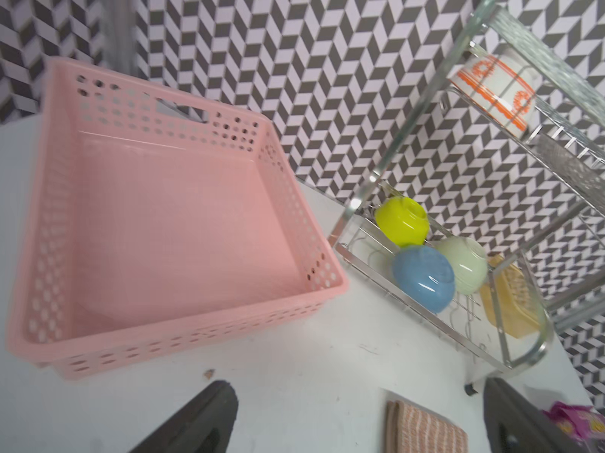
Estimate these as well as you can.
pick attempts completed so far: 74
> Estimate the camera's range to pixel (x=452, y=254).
44.1 cm
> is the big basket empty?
yes, there's nothing inside it.
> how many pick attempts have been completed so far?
74 pick attempts
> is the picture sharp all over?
no, it's a bit soft, and the gripper fingers at the bottom are blurry.
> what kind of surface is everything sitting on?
it's a plain white tabletop.
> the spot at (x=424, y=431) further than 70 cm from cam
no
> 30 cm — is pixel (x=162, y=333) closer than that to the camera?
yes
